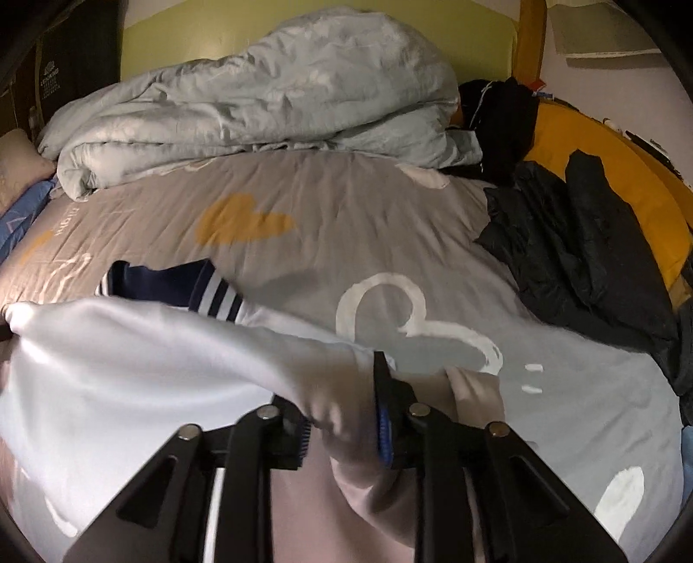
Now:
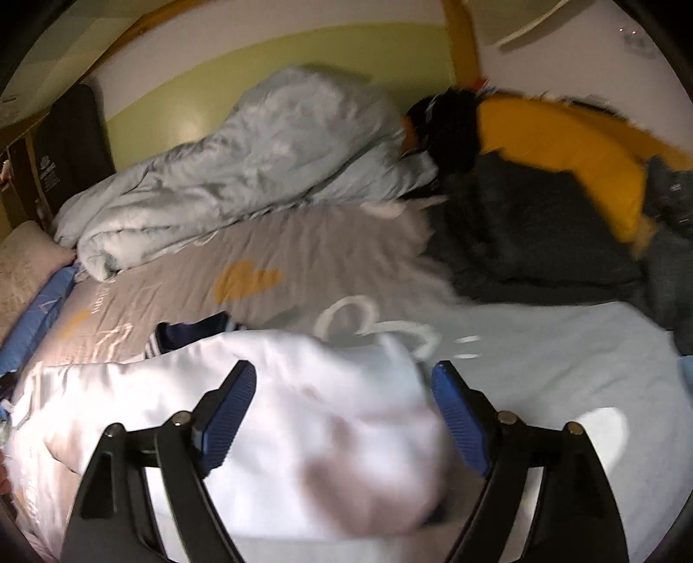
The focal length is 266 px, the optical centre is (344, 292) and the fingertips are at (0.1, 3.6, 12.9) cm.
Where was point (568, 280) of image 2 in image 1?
[627, 323]
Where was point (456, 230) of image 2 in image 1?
[544, 230]
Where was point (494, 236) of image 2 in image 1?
[585, 252]
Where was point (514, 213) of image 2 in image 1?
[602, 232]
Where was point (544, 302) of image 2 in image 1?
[598, 338]
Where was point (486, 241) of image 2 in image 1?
[575, 254]
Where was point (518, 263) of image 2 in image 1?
[602, 290]
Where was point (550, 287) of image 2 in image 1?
[610, 324]
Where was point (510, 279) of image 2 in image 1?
[583, 305]
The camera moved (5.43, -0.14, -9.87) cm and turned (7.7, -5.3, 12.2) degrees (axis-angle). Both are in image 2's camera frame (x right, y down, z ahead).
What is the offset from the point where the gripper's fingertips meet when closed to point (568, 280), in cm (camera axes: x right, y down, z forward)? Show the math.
Same point in image 1: (627, 323)
Lens distortion: too large to triangulate
Estimated depth ≈ 21.8 cm
Right of the camera ≈ 25.0 cm
Down from the camera ≈ -1.3 cm
Offset = (right, down, depth) − fingertips = (25.0, -1.3, 21.8) − (0.1, 3.6, 12.9) = (24.9, -4.9, 8.9) cm
Is that point where the fingertips would close? no
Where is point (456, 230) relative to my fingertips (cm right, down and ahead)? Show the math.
Same point in image 1: (544, 230)
Lens distortion: too large to triangulate
Estimated depth ≈ 27.5 cm
Right of the camera ≈ 12.7 cm
Down from the camera ≈ -7.0 cm
Offset = (right, down, depth) − fingertips = (12.7, -7.0, 27.5) − (0.1, 3.6, 12.9) = (12.6, -10.6, 14.6) cm
Is that point where the fingertips would close? no
